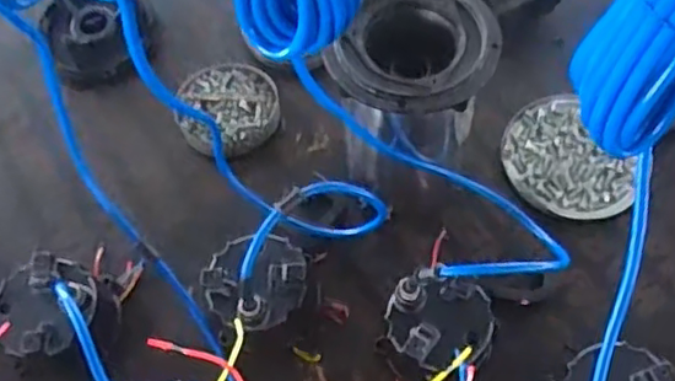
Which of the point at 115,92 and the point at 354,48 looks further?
the point at 115,92

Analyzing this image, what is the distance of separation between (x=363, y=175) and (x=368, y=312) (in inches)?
5.19

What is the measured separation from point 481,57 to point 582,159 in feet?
0.689

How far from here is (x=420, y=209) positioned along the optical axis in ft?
2.377

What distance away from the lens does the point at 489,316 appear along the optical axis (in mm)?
612

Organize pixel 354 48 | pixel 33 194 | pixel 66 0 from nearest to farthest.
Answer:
pixel 354 48, pixel 33 194, pixel 66 0

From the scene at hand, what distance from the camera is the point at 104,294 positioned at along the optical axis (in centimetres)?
69.4

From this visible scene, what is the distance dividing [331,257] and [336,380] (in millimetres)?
119

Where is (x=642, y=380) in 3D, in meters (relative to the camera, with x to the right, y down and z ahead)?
(0.242, 0.150, 0.564)

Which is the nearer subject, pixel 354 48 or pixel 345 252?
pixel 354 48

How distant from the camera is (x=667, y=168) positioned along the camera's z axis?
728 millimetres

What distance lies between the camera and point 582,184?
730mm

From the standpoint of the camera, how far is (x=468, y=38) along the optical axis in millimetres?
611

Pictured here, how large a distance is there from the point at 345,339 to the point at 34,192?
35.8 centimetres

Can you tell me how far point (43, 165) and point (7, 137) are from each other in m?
0.057

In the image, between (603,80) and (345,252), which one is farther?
(345,252)

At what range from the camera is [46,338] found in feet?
2.078

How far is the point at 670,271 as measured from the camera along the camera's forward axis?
65.7 cm

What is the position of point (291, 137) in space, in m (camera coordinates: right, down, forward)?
(-0.046, -0.054, 0.786)

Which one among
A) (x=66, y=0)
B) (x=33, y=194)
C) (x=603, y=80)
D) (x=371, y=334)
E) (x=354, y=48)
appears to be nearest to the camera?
(x=603, y=80)

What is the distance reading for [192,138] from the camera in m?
0.788

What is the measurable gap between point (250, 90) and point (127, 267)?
0.225 metres

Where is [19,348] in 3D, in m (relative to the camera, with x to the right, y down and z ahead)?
(-0.260, 0.130, 0.622)
